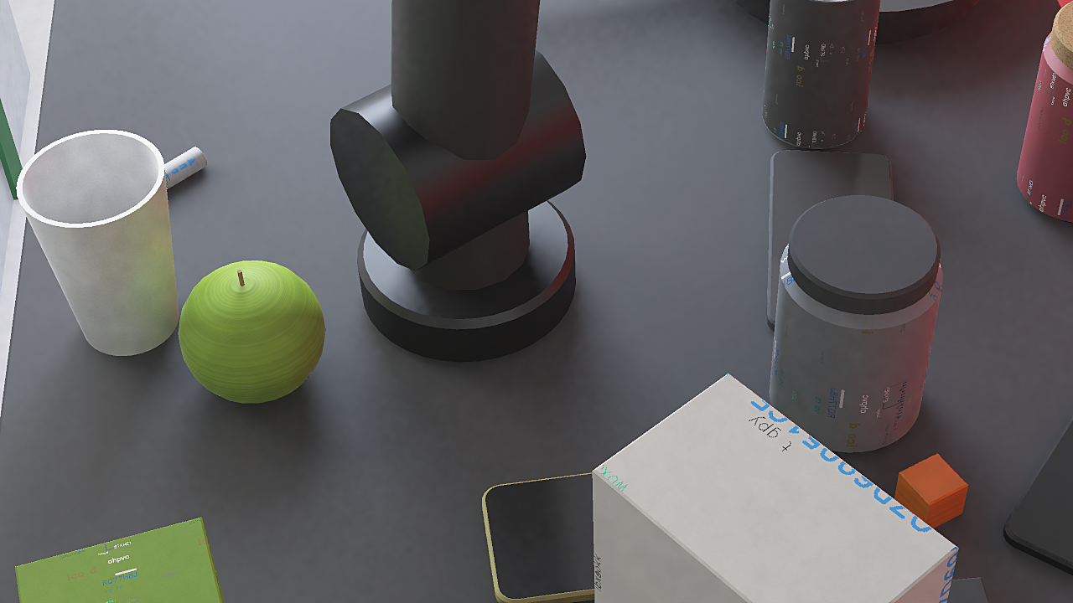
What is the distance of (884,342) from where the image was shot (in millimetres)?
905

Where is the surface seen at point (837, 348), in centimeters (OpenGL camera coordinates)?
(15.2, -2.4, -91.1)

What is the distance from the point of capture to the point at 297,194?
1134 mm

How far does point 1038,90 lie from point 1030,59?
0.16m

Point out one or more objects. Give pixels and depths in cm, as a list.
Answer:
- block (931, 491): 92.1 cm

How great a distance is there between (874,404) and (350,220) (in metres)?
0.35

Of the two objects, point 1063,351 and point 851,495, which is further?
point 1063,351

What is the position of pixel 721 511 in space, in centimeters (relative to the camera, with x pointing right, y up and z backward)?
(5.8, -6.6, -56.6)

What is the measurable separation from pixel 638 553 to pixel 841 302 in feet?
1.11

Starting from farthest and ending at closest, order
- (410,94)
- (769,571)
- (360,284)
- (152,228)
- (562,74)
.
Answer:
(562,74), (360,284), (152,228), (410,94), (769,571)

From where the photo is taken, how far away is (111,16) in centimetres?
127.2

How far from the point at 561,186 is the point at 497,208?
0.153ft

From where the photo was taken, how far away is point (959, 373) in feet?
3.31

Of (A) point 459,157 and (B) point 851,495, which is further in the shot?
(A) point 459,157

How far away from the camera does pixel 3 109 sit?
2.46 metres

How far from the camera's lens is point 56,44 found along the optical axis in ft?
4.11

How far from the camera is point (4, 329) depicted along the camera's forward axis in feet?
7.64

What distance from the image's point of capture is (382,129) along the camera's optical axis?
93.6cm
